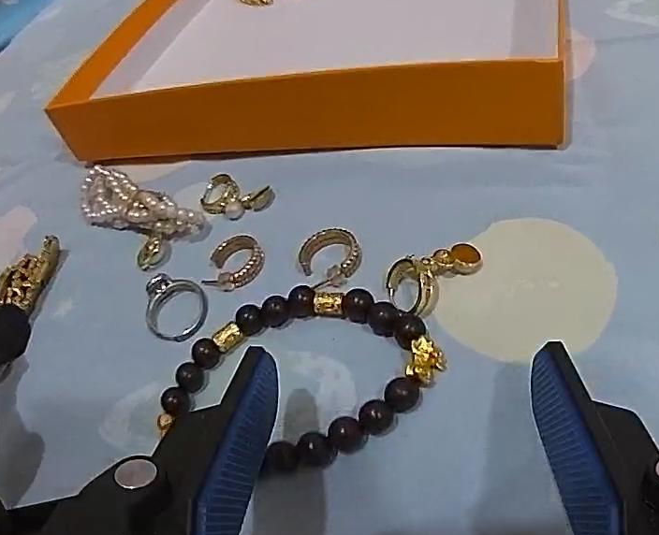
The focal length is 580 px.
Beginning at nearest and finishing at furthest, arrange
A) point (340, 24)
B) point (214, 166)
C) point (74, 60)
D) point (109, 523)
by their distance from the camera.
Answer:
point (109, 523), point (214, 166), point (340, 24), point (74, 60)

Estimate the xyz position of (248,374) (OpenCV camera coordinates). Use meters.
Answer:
(-0.016, 0.021, 0.112)

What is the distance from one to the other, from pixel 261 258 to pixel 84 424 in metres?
0.07

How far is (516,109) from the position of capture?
0.521 feet

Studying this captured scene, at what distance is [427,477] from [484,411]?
0.02m

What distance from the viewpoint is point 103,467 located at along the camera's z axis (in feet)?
0.49

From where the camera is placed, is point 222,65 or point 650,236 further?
point 222,65

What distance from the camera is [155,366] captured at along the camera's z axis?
0.542ft

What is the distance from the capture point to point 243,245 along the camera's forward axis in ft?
0.59

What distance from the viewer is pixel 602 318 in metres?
0.13

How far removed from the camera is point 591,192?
0.15 meters

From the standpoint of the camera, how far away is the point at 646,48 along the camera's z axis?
0.600ft

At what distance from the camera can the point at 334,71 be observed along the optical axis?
16.7cm

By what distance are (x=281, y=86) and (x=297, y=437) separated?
0.11 m

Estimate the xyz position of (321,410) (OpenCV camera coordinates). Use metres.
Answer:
(-0.002, 0.035, 0.140)

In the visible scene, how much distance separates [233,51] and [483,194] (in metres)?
0.16

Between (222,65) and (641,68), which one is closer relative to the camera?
(641,68)

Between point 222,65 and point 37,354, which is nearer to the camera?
point 37,354

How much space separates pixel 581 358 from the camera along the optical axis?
12.5 cm

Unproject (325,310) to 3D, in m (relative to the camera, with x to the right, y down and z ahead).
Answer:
(-0.001, 0.011, 0.153)

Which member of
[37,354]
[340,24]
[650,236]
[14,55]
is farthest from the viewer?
[14,55]

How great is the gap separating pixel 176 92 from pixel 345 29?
9.6 centimetres

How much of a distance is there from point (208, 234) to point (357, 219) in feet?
0.17
